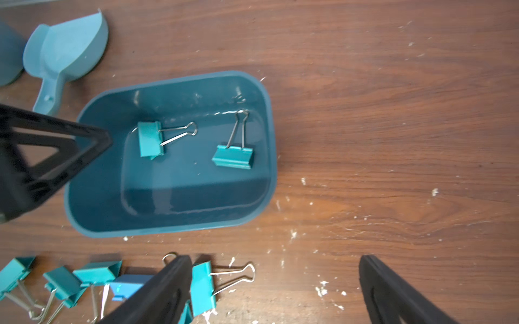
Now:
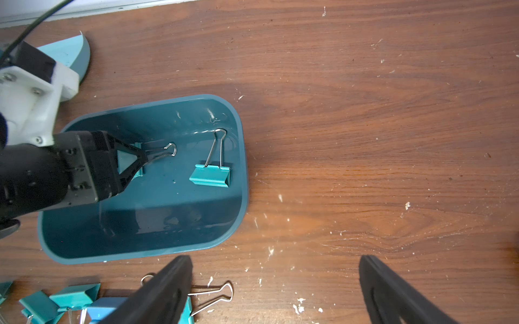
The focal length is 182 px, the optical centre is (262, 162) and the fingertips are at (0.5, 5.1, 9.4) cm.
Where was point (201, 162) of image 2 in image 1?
[222, 143]
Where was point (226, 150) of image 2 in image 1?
[247, 132]
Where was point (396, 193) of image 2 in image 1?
[423, 180]
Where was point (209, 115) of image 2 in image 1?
[236, 93]
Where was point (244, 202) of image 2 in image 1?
[272, 186]
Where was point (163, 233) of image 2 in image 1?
[185, 212]
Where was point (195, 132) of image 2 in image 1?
[216, 113]
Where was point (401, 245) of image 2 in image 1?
[428, 231]
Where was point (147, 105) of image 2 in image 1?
[171, 82]
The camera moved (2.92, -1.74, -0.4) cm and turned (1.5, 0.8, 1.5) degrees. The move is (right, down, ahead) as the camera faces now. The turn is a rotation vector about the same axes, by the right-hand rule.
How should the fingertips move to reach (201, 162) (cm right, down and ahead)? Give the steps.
In image 1: (222, 143)
Lens distortion: small
With the camera's turn undone = (222, 143) rotated by (-1.5, -0.8, -1.5) degrees = (219, 149)
Shift in x = 219 − 201 = 18 px
Pixels from centre = 219 − 262 = -43 px
Depth = (focal length × move right − pixels from centre × move ahead) / shift = (182 × 2.92 − (-43) × (-0.4)) / 18 = (531.44 − 17.2) / 18 = 514.24 / 18 = 28.6 cm
Right of the camera = (x − centre x) × depth / focal length = (201 − 262) × 28.6 / 182 = -9.6 cm
Down from the camera = (y − centre y) × depth / focal length = (162 − 162) × 28.6 / 182 = 0.0 cm
Offset = (right, down, depth) − fingertips = (-9.6, 0.0, 28.6) − (0.5, 5.1, 9.4) = (-10.1, -5.1, 19.2) cm
Between the fingers? no
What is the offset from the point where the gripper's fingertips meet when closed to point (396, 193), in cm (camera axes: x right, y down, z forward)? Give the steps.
In image 1: (423, 180)
Lens distortion: small
With the camera's turn undone = (423, 180) rotated by (-1.5, -0.8, -1.5) degrees = (419, 180)
Shift in x = 419 − 396 = 23 px
Pixels from centre = 419 − 262 = 157 px
Depth = (focal length × move right − pixels from centre × move ahead) / shift = (182 × 2.92 − 157 × (-0.4)) / 23 = (531.44 − (-62.8)) / 23 = 594.24 / 23 = 25.8 cm
Right of the camera ≈ 18.9 cm
Down from the camera ≈ 4.2 cm
Offset = (right, down, depth) − fingertips = (18.9, 4.2, 25.8) − (0.5, 5.1, 9.4) = (18.4, -0.9, 16.4) cm
Between the fingers? no
